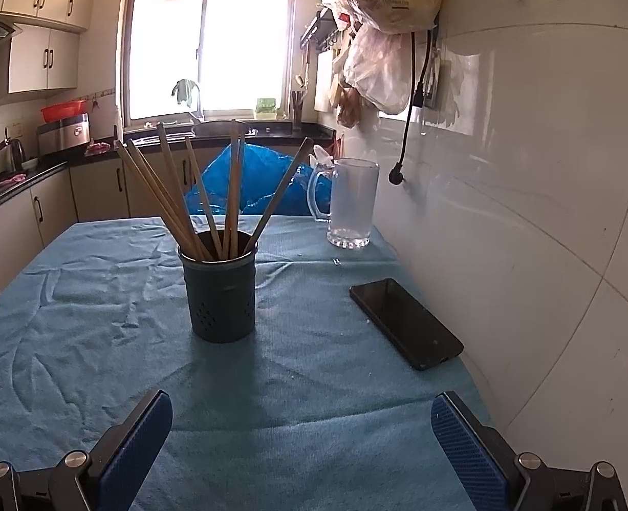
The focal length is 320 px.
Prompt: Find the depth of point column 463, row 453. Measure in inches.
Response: 2.9 inches.

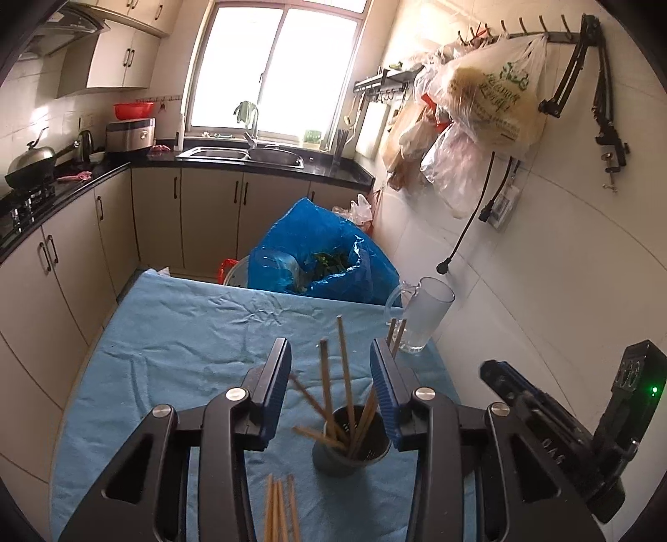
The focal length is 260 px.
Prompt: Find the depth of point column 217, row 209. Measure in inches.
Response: 51.6 inches.

